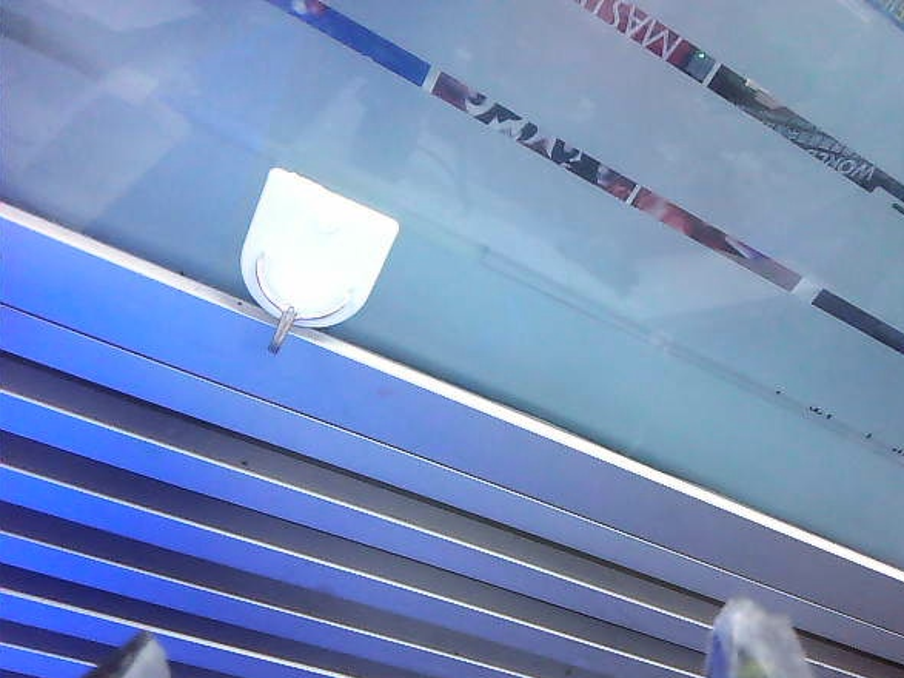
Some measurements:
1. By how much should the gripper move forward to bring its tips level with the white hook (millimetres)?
232
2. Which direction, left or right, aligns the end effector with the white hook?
left
